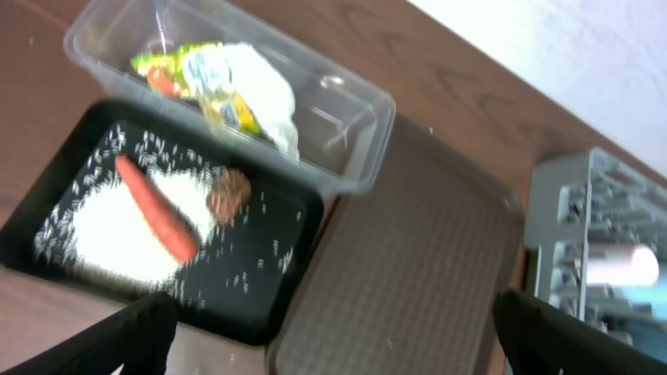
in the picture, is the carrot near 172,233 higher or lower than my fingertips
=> higher
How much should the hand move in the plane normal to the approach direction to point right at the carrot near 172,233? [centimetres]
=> left 17.0 centimeters and down 12.5 centimeters
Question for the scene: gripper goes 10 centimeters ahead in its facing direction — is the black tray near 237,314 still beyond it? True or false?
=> true
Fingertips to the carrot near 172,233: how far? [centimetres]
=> 30.8 centimeters
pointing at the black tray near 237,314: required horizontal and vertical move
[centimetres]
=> left 11.2 centimeters and down 22.6 centimeters
